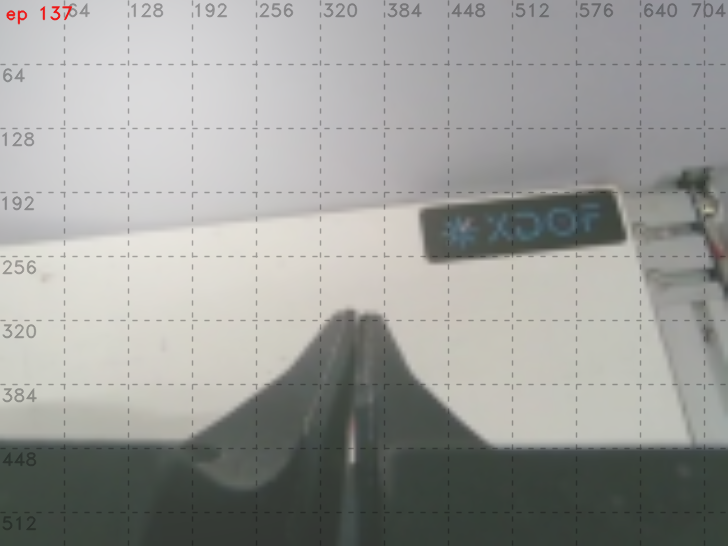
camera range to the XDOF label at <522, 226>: 376 millimetres
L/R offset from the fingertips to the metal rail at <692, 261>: Right by 176 millimetres
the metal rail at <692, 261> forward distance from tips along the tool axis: 156 millimetres
